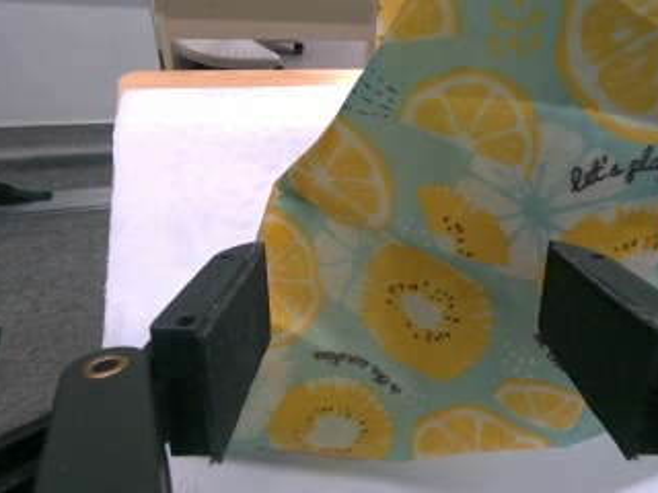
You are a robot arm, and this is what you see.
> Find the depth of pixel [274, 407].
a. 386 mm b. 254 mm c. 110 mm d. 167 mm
d
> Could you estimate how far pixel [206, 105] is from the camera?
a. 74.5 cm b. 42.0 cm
b
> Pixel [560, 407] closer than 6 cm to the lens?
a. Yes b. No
b
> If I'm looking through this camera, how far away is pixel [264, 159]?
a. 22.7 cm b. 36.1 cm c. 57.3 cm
b
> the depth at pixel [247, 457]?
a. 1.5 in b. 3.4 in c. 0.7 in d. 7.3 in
d
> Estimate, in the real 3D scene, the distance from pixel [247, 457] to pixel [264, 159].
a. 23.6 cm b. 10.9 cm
a
